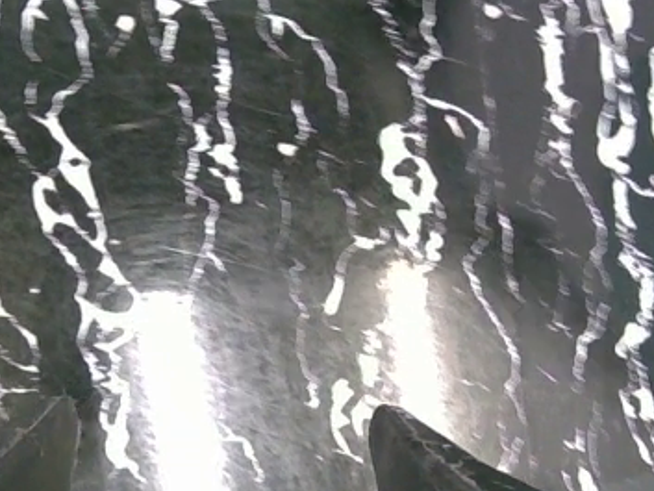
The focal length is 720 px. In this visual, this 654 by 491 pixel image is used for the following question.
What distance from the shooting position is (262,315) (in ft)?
1.085

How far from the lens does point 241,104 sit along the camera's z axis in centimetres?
33.7

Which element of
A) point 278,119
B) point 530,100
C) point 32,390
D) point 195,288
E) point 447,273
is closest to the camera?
point 32,390

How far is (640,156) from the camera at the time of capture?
42.7 centimetres

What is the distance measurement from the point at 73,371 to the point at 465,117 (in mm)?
230

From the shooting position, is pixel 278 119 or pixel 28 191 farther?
pixel 278 119

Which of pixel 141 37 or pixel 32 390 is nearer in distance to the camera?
pixel 32 390

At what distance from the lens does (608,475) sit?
0.400 m

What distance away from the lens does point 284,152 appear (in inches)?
13.51

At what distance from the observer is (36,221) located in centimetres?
29.5

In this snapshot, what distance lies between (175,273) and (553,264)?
7.94 inches

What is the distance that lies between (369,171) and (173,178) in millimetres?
96

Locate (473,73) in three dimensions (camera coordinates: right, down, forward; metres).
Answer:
(0.072, -0.086, 0.388)

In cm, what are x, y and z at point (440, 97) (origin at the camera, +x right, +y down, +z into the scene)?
(5.5, -7.2, 37.9)

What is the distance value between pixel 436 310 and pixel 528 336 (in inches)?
2.22

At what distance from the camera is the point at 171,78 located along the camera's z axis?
0.325 metres

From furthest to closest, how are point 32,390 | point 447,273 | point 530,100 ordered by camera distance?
point 530,100 → point 447,273 → point 32,390

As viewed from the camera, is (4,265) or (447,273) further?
(447,273)

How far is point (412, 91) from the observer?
373 mm

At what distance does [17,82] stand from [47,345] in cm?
11.1

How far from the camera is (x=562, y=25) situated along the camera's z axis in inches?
16.27

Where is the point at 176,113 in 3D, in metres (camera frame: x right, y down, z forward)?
(-0.067, -0.058, 0.324)

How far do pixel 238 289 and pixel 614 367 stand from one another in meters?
0.216
